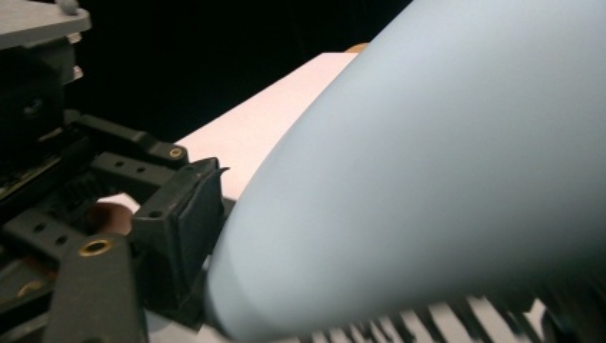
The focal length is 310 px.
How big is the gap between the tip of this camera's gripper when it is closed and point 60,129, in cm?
10.1

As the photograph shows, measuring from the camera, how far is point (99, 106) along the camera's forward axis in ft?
3.079

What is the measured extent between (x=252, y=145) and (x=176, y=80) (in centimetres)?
81.6

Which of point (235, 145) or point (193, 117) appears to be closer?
point (235, 145)

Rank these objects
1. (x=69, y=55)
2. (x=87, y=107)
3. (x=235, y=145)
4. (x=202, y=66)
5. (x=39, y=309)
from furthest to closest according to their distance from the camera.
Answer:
(x=202, y=66) > (x=87, y=107) > (x=235, y=145) > (x=69, y=55) > (x=39, y=309)

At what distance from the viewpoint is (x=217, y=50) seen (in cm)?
113.4

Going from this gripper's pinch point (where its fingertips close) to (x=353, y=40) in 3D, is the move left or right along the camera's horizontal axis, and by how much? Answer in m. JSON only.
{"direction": "right", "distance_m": 0.240}

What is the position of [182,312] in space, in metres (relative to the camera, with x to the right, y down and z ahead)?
(-0.036, 0.042, 0.092)

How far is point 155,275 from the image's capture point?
0.284 ft

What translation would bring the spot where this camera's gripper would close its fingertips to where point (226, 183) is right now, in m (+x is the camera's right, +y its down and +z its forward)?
(-0.091, 0.004, 0.224)

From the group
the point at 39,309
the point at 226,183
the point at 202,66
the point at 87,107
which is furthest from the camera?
the point at 202,66

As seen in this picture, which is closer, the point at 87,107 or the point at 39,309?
the point at 39,309

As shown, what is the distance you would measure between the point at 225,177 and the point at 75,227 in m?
0.237

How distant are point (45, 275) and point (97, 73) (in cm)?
105.0

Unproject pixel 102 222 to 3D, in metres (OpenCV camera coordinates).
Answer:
(-0.088, 0.022, 0.135)

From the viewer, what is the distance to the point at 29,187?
9.4cm

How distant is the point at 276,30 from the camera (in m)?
1.288

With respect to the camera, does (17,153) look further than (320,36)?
No

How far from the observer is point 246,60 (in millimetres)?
1227

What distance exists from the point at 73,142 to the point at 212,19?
1136 mm

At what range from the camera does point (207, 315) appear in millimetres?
93

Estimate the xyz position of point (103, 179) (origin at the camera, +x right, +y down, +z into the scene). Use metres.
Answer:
(-0.072, 0.003, 0.111)

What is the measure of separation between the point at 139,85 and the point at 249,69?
1.386 feet

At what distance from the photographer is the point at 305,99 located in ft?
1.476

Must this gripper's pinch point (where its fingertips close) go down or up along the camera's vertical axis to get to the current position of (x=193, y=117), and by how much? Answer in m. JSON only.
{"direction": "up", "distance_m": 0.208}

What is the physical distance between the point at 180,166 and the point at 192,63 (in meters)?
1.084

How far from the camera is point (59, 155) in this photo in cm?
10.5
